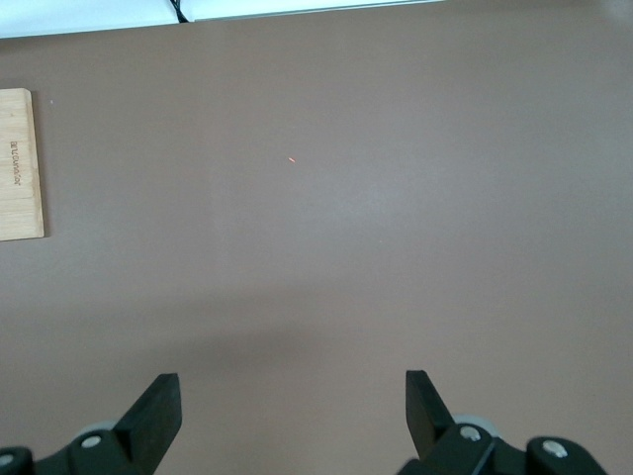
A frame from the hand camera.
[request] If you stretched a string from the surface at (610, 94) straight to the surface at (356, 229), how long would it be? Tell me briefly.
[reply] Roughly 477 mm in a straight line.
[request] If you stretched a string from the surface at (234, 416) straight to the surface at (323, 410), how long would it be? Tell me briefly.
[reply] Roughly 147 mm in a straight line.
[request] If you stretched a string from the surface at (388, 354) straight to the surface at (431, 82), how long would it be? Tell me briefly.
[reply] Roughly 454 mm in a straight line.
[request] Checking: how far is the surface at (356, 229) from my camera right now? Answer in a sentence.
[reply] The camera is 628 mm from the surface at (356, 229).
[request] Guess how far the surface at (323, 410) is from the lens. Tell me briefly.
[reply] Approximately 627 mm.
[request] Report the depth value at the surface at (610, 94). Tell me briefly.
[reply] Roughly 628 mm from the viewpoint.
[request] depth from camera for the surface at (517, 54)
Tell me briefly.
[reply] About 627 mm from the camera.
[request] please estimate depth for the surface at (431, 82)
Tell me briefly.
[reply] Roughly 628 mm from the viewpoint.
